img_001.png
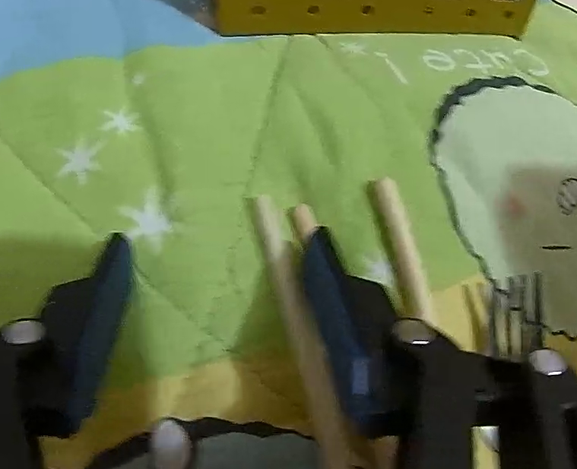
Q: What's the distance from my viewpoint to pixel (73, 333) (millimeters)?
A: 75
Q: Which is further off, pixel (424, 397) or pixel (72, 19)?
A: pixel (72, 19)
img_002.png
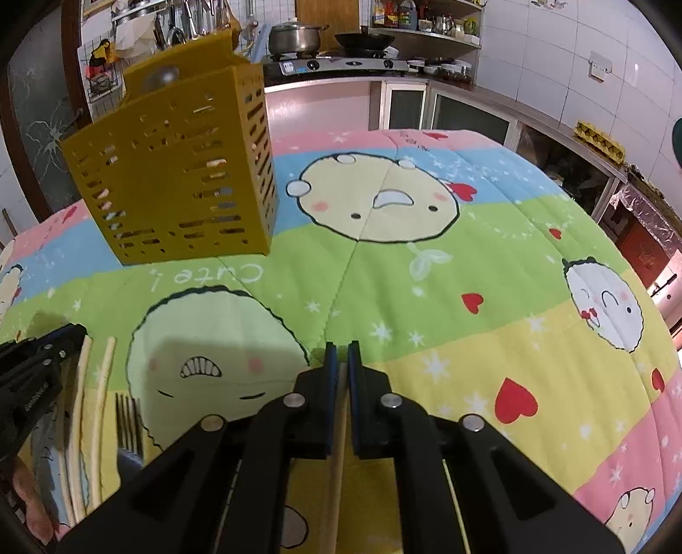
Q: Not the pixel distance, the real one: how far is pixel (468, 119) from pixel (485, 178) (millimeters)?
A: 1176
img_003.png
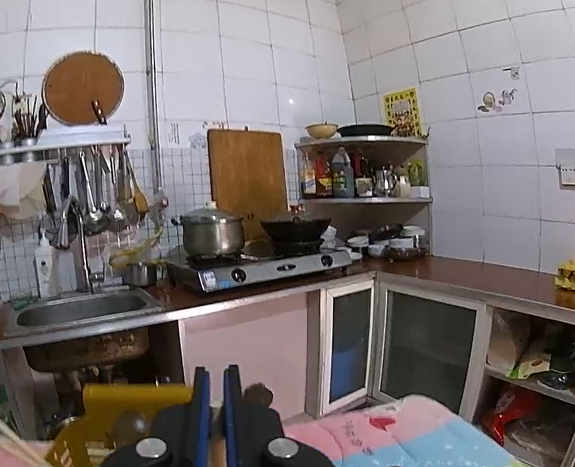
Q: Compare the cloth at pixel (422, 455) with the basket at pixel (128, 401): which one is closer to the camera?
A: basket
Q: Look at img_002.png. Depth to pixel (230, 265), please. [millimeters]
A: 180
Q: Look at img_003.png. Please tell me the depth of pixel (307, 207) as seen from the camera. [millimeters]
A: 2111
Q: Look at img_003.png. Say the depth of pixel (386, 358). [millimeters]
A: 1624
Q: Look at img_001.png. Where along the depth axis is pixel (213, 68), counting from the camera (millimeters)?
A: 162
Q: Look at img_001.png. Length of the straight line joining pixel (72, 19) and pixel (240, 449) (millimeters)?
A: 171
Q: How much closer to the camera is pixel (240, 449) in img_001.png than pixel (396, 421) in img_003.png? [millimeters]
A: 351
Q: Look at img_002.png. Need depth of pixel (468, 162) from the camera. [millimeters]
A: 272
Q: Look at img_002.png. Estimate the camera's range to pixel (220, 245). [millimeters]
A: 182
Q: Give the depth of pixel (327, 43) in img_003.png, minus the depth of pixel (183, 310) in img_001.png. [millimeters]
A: 2162
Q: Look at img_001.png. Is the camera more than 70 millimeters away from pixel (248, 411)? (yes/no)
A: yes
